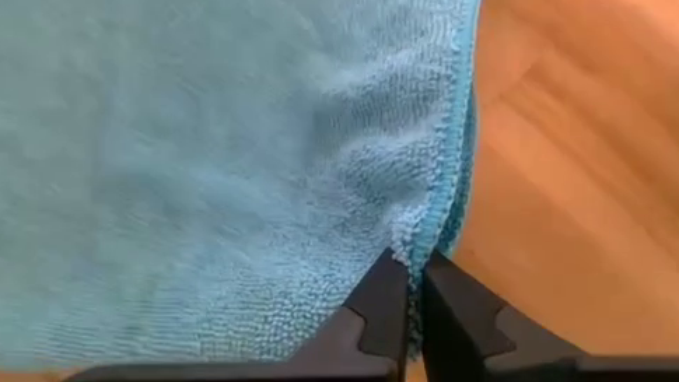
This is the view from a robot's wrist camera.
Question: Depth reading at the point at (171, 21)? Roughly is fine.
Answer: Approximately 0.19 meters.

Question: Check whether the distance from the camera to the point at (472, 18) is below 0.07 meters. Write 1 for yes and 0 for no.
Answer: 0

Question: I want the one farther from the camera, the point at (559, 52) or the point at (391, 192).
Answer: The point at (559, 52) is more distant.

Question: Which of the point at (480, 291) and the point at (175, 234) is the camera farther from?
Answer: The point at (175, 234) is the more distant one.

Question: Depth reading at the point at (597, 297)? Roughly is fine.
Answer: Maybe 0.16 meters.

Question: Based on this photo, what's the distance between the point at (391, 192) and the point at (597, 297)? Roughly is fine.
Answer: It's about 0.08 meters.

